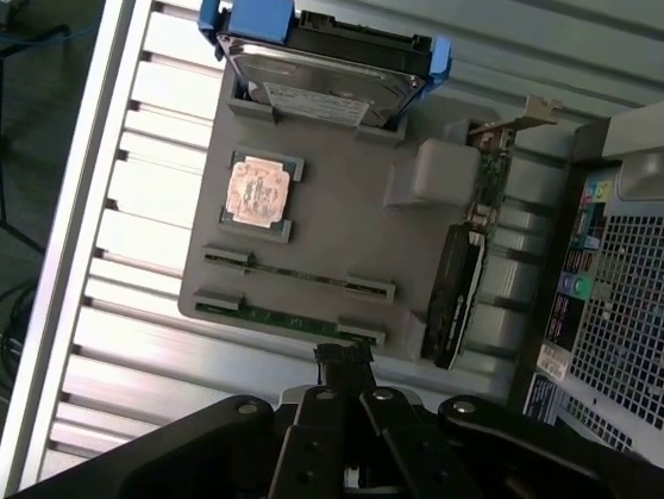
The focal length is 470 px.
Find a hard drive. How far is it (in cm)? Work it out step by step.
Pixel: (315, 67)
Edge pixels: (205, 36), (427, 92)
Size in the image = sqrt((427 - 205)^2 + (92 - 36)^2) = 229 px
Actual size: about 11.1 cm
Depth = focal length * actual size / size in the image = 470 * 11.1 / 229 = 22.8 cm
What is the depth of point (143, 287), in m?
0.37
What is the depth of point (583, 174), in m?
0.35
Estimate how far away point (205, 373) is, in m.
0.37
